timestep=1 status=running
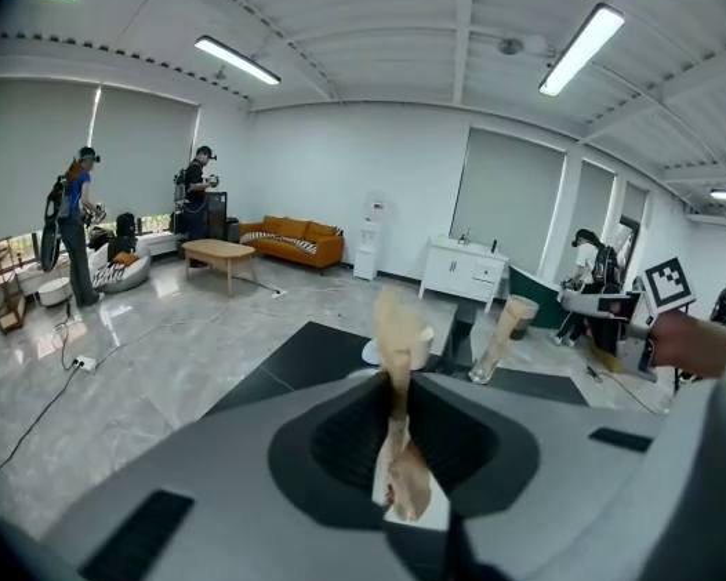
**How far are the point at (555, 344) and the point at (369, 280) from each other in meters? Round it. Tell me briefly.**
Roughly 2.6m.

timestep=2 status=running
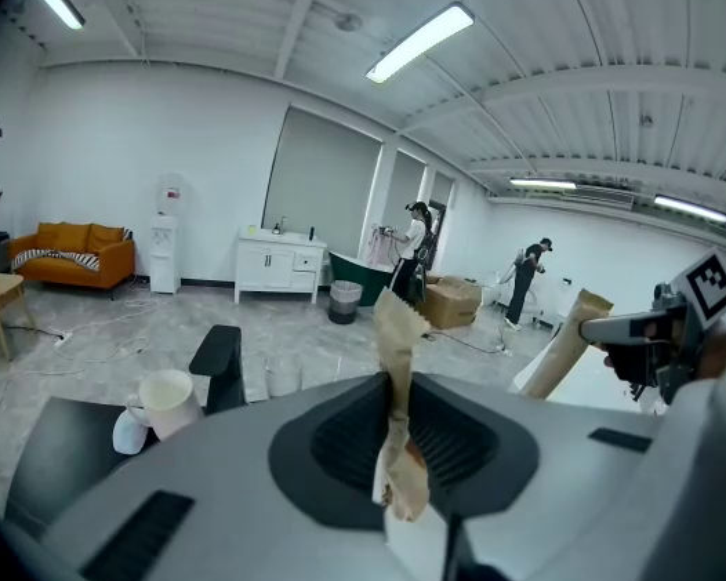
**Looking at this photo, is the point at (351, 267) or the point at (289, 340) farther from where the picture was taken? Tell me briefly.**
Looks like the point at (351, 267).

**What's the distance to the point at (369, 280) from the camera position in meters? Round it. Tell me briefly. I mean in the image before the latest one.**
Roughly 3.1m.

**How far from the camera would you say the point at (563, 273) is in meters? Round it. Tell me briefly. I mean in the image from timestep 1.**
Somewhere near 2.3m.

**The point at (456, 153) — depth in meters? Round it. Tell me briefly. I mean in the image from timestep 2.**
That's 3.1m.

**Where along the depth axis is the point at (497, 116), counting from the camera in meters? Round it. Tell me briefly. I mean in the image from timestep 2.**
Roughly 1.7m.

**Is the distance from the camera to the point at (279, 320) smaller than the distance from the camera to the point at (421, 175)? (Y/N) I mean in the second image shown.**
Y

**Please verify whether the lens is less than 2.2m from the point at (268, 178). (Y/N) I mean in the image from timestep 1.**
N

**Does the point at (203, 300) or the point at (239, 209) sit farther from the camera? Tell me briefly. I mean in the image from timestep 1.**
It's the point at (239, 209).

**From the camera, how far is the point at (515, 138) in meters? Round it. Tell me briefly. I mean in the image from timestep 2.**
About 2.0m.

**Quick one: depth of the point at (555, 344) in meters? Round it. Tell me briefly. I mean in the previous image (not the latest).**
Depth: 1.8m.

